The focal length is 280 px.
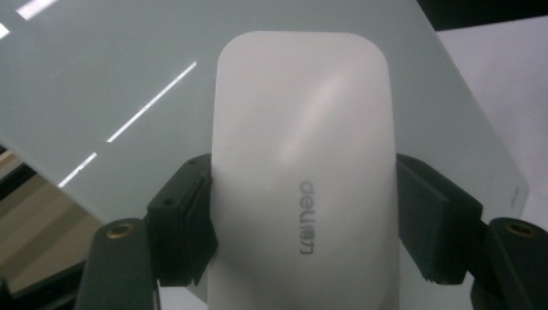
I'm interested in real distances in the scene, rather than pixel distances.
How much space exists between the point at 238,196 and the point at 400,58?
0.140 meters

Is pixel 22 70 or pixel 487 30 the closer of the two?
pixel 22 70

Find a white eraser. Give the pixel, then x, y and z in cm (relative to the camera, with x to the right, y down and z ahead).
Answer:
(304, 175), at (0.9, 0.6, 8.6)

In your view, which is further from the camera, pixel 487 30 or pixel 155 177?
pixel 487 30

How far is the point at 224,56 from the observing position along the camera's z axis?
0.097 metres

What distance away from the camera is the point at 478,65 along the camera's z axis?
14.58 inches

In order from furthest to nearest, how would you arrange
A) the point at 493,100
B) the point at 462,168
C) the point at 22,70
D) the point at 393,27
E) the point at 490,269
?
the point at 493,100 > the point at 462,168 > the point at 393,27 > the point at 22,70 > the point at 490,269

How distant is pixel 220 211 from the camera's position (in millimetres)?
86

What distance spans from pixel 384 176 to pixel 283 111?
0.125ft

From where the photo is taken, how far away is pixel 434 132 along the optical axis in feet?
0.592

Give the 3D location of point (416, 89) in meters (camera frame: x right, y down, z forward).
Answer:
(0.089, -0.041, 0.175)

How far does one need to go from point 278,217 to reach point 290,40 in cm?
5.9

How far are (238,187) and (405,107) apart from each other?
128mm

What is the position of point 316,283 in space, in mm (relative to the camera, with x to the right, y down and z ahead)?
(12, 37, 81)

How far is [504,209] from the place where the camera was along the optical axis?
214 millimetres

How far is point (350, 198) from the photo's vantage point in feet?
0.283

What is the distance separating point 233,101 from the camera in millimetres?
91

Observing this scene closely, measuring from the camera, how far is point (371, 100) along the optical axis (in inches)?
3.61
